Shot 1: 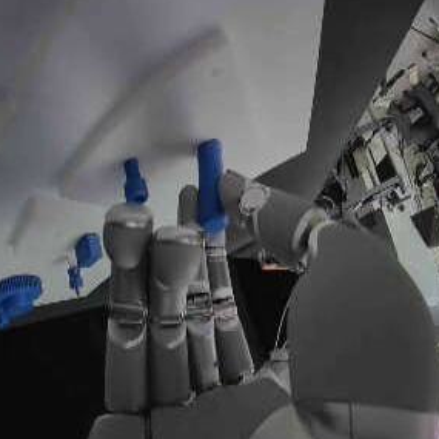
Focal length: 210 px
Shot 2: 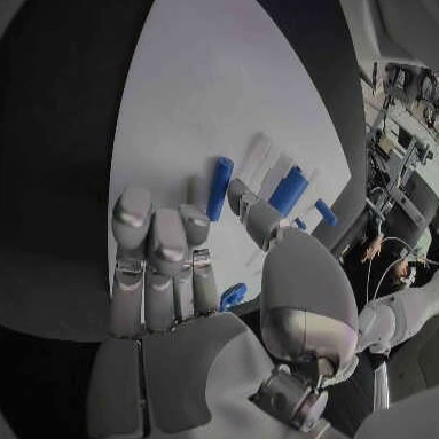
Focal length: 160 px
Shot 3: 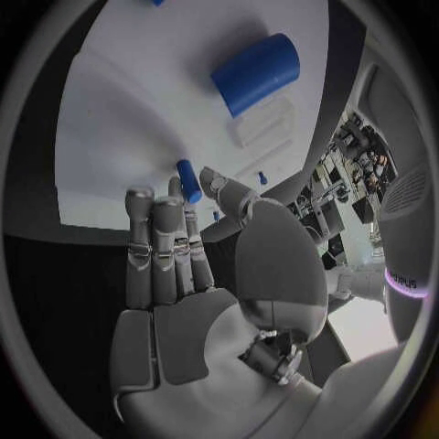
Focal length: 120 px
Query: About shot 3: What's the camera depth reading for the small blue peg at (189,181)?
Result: 0.118 metres
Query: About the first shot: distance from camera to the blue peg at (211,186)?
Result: 0.127 metres
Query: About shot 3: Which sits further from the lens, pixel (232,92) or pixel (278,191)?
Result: pixel (278,191)
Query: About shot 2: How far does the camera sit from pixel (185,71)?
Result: 0.082 metres
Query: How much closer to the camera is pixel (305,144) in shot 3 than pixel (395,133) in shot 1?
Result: 1.906 metres
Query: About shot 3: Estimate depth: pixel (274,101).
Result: 0.103 metres
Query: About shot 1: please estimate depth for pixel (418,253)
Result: 2.079 metres
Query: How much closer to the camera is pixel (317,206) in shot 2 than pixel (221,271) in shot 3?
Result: 1.193 metres
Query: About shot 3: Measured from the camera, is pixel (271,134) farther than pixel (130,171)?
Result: yes
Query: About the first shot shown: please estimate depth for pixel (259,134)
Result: 0.163 metres
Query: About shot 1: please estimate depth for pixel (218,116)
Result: 0.125 metres
